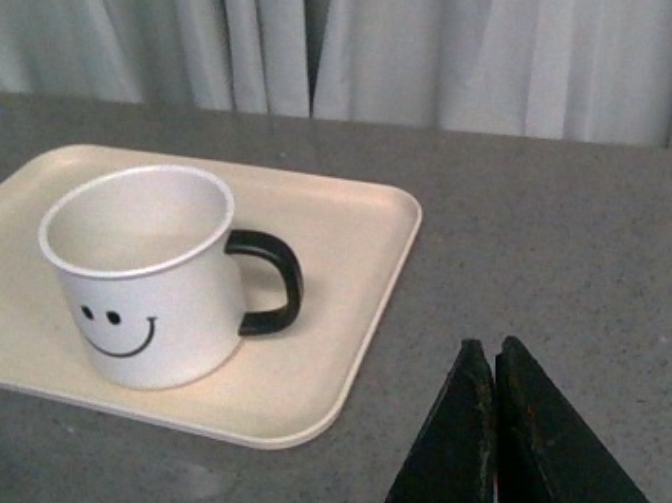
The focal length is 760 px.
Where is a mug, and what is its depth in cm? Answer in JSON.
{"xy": [150, 281], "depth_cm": 35.2}
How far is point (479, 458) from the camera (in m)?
0.075
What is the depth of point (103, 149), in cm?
60.6
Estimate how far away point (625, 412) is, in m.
0.390
